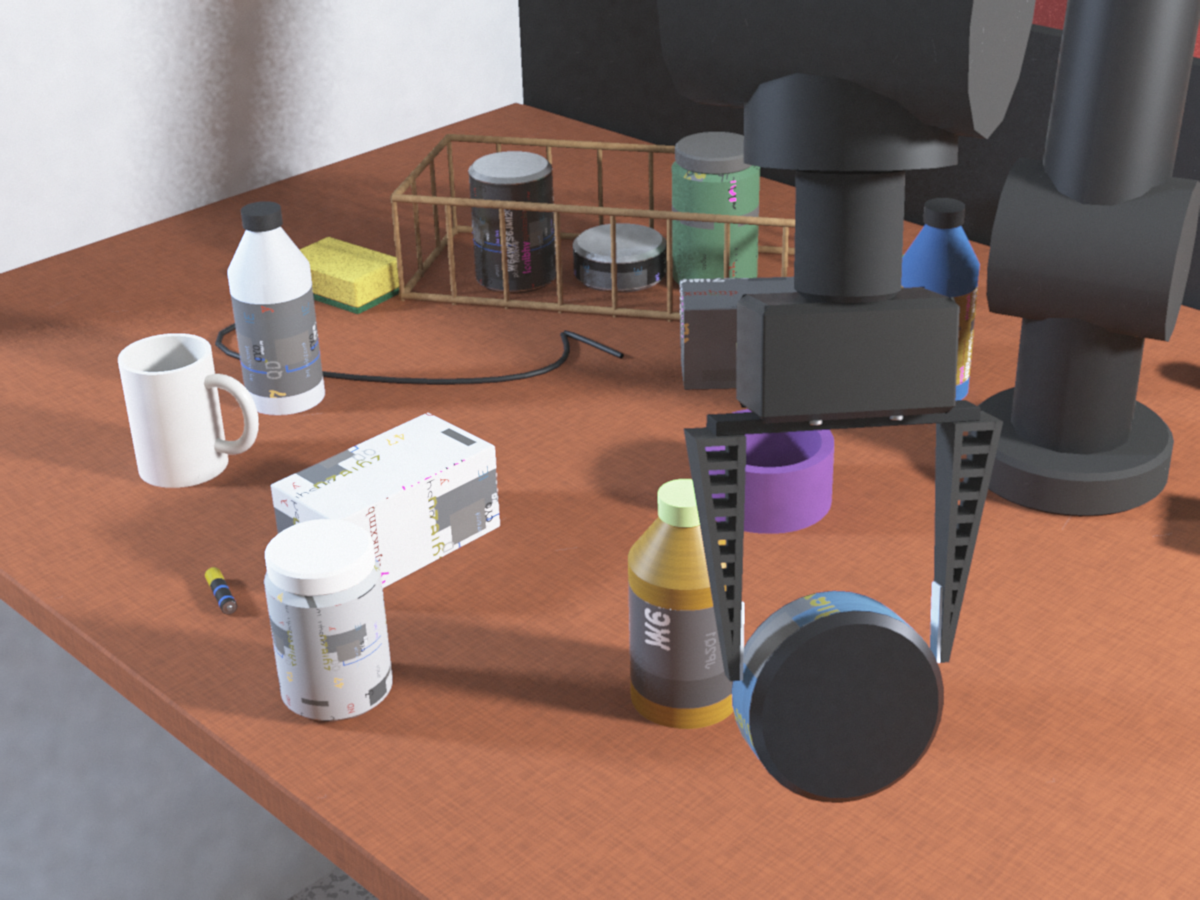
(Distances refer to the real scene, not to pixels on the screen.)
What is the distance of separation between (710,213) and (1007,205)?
0.388m

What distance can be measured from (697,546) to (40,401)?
0.665 m

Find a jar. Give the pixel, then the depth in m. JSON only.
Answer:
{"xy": [328, 620], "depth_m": 0.959}

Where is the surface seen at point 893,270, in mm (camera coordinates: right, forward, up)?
(114, 660, 70)

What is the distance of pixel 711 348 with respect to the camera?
1.335 meters

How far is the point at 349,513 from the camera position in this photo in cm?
108.0

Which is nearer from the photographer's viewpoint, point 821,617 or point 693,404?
point 821,617

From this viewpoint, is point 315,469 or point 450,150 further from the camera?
point 450,150

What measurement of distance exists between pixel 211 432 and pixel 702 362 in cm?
38.3

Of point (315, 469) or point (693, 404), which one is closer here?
point (315, 469)

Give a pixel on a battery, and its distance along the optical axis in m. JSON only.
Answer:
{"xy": [221, 590], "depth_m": 1.105}

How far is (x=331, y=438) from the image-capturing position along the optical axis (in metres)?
1.300

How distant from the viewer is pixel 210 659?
1.058 m

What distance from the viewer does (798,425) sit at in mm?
677

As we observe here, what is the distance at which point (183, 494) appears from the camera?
1233mm

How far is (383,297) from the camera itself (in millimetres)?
1512

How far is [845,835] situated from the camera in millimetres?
907

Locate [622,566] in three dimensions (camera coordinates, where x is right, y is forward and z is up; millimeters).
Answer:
(15, 1137, -78)

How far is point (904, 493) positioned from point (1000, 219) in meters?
0.209
